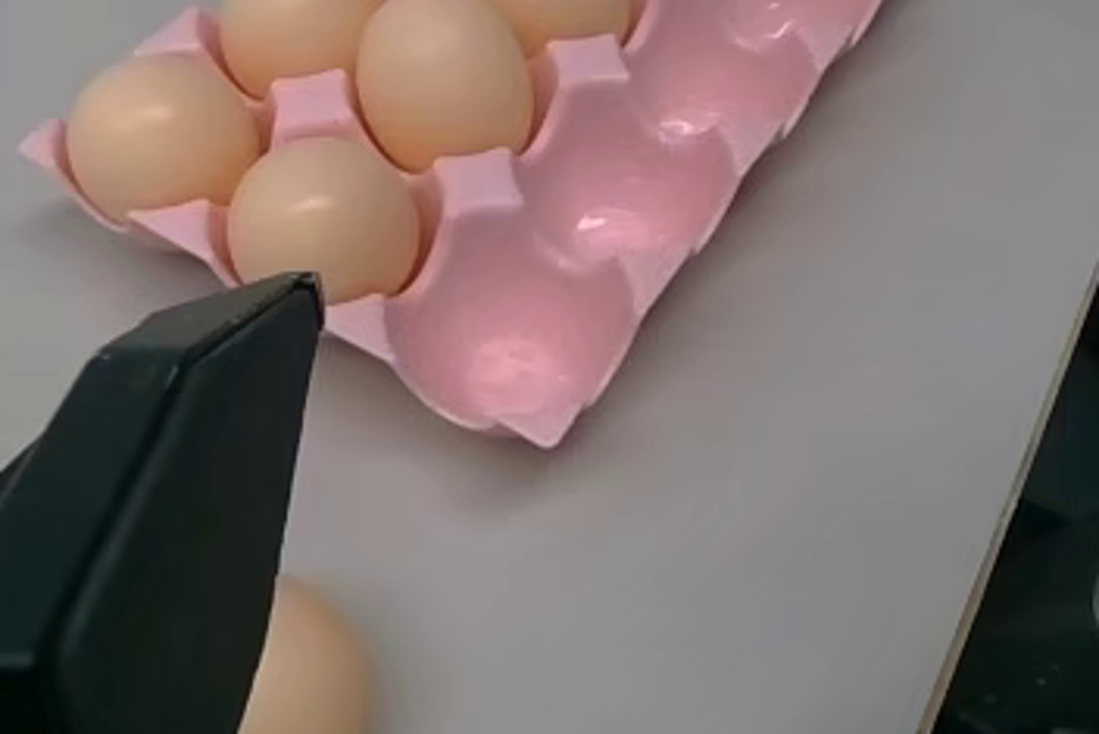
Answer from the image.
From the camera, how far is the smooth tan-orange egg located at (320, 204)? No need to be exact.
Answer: 9 inches
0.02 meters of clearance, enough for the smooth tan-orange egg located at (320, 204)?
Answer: No
